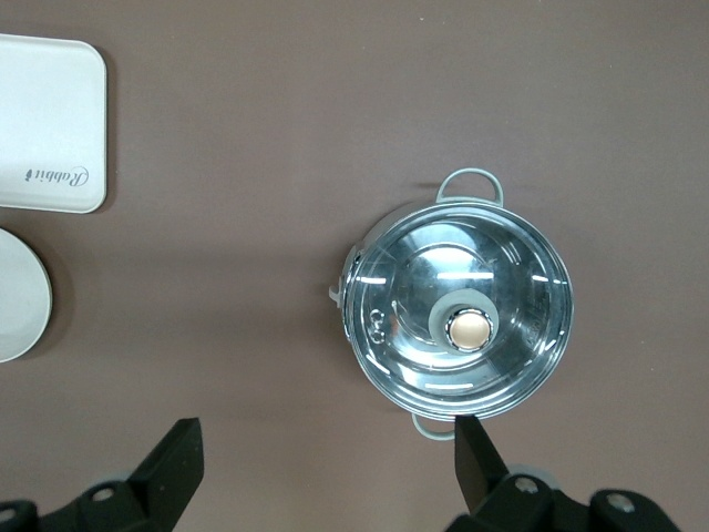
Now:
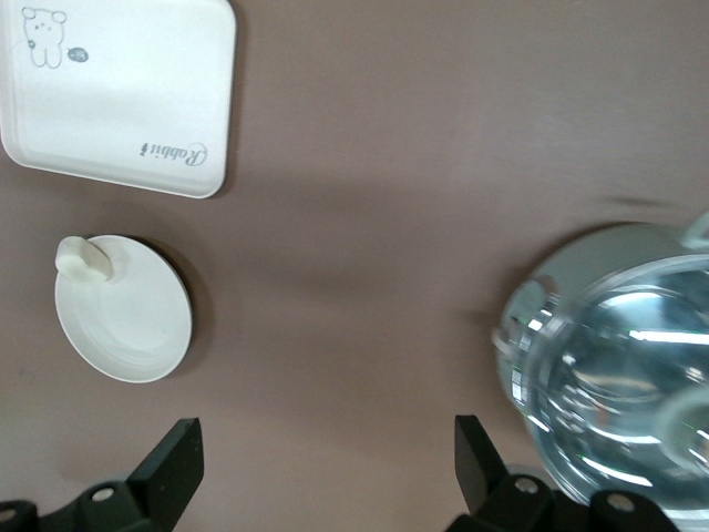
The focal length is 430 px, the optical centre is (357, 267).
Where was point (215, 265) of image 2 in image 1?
[102, 271]
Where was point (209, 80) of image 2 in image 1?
[86, 113]
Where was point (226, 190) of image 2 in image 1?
[108, 205]
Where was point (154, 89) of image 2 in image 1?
[35, 123]
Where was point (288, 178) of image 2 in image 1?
[161, 190]
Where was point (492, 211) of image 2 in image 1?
[326, 201]
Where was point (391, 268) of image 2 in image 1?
[254, 256]
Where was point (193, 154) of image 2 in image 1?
[76, 176]
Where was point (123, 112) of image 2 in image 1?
[6, 144]
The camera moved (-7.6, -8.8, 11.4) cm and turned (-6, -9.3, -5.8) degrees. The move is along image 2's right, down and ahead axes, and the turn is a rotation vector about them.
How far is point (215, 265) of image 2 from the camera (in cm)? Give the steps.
In image 1: (102, 271)
Lens distortion: small
Corrected for the turn = (102, 271) rotated by (6, 9.3, 5.8) degrees = (190, 207)
Shift in y = 207 - 265 = -58 px
Pixels from centre = 207 - 267 = -60 px
Depth = (focal length * move down - pixels from centre * move ahead) / shift = (430 * (-8.8) - (-60) * 11.4) / (-58) = (-3784 - (-684)) / (-58) = -3100 / (-58) = 53.4 cm
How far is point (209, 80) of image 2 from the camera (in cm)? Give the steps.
In image 1: (86, 113)
Lens distortion: small
Corrected for the turn = (86, 113) rotated by (6, 9.3, 5.8) degrees = (183, 52)
Shift in y = 52 - 80 = -28 px
Pixels from centre = 52 - 267 = -215 px
Depth = (focal length * move down - pixels from centre * move ahead) / shift = (430 * (-8.8) - (-215) * 11.4) / (-28) = (-3784 - (-2451)) / (-28) = -1333 / (-28) = 47.6 cm
